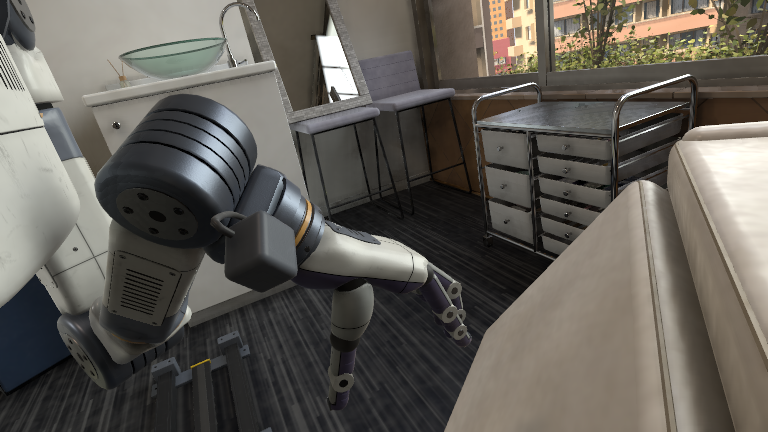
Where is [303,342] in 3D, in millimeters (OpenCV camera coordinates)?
(-275, 431, 1373)

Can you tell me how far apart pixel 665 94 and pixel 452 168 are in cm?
133.2

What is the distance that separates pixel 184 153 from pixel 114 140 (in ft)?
4.449

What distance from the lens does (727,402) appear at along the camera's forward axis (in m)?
0.308

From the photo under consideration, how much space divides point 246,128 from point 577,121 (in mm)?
1205

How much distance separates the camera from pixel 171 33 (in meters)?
1.794

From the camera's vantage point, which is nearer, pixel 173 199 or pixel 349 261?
pixel 173 199

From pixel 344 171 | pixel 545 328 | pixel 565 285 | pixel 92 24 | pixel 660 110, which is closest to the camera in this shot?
pixel 545 328

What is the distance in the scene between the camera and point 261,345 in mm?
1403

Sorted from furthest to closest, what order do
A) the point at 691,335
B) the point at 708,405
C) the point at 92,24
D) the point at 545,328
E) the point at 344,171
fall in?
the point at 344,171, the point at 92,24, the point at 545,328, the point at 691,335, the point at 708,405

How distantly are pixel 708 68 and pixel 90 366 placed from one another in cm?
163.1

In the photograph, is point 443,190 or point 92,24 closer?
point 92,24

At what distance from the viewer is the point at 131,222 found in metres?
0.225

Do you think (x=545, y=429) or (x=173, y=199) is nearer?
(x=173, y=199)

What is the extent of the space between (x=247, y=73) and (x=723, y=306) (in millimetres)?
1447

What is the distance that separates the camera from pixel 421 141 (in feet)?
8.855

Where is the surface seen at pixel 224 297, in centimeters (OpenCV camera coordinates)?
(-63.0, 32.2, 159.0)

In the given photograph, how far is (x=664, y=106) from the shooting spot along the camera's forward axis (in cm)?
118.8

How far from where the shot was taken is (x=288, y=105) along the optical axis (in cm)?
201.7

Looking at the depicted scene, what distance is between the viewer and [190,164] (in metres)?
0.208

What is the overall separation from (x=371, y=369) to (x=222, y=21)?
158.6 centimetres

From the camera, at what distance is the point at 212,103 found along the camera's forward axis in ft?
0.780

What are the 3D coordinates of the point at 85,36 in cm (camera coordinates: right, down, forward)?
(-123.6, -74.4, 166.7)
